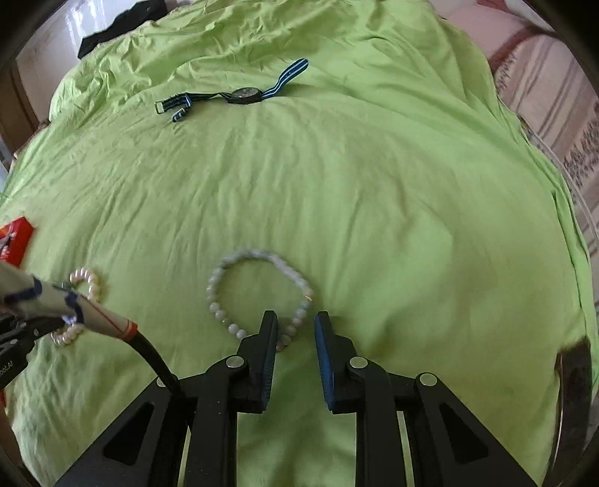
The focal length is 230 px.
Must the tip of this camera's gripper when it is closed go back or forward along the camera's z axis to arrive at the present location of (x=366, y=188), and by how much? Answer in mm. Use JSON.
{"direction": "forward", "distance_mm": 27}

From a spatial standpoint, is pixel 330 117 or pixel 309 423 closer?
pixel 309 423

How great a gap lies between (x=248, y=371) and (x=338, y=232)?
9.7 cm

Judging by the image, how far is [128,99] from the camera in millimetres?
279

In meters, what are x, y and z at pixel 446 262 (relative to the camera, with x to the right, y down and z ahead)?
(0.095, 0.003, 0.124)

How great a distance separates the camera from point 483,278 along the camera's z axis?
12.0cm

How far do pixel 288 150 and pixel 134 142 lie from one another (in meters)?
0.198

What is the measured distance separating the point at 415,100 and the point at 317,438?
31.9 cm

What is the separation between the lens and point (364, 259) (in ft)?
0.428

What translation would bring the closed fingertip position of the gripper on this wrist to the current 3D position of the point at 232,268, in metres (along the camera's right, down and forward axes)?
(-0.039, -0.031, 0.005)

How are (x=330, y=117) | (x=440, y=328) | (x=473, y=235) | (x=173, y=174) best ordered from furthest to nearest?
(x=330, y=117) → (x=173, y=174) → (x=473, y=235) → (x=440, y=328)

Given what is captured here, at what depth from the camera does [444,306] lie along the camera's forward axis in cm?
11.3

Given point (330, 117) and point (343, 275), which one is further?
point (330, 117)

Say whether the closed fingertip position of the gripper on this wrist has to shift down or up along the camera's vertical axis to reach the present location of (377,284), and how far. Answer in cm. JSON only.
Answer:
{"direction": "up", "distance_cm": 2.2}

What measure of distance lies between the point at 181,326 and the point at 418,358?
0.134m

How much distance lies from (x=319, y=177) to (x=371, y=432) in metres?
0.160

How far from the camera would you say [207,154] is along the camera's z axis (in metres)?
0.188

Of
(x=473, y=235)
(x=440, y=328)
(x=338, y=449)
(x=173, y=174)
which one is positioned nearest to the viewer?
(x=338, y=449)

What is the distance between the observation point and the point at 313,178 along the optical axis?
164 mm

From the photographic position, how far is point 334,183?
16.0 cm

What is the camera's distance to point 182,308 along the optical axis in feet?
0.404

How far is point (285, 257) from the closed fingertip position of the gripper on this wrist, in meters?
0.039

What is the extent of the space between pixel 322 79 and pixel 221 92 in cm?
14.1

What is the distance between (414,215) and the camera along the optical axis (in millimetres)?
144

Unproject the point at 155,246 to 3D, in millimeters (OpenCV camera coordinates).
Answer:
(-101, -9, 143)

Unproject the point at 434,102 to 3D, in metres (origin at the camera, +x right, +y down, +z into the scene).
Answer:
(0.163, -0.184, 0.186)
